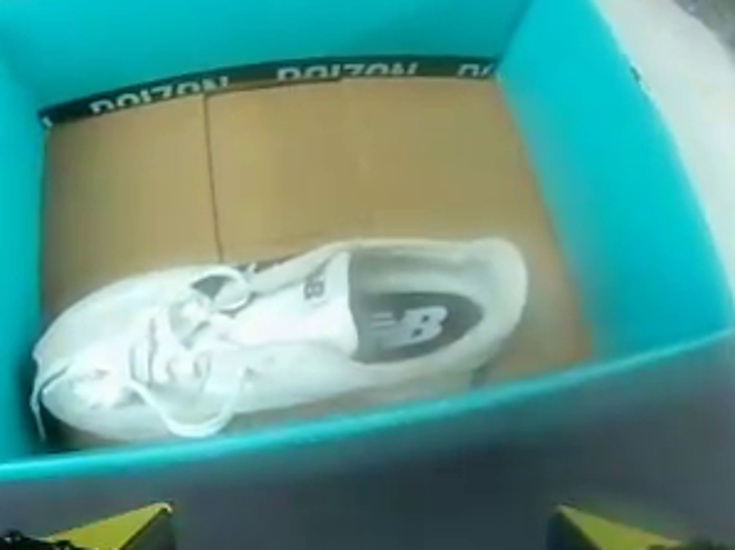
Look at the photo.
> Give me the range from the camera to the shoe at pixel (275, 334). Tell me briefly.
Looking through the camera, the shoe at pixel (275, 334) is about 24.1 cm away.
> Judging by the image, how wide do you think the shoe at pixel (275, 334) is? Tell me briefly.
Side to side, the width of the shoe at pixel (275, 334) is about 7.0 cm.
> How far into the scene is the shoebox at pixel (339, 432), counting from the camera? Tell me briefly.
The depth of the shoebox at pixel (339, 432) is 18.7 cm.
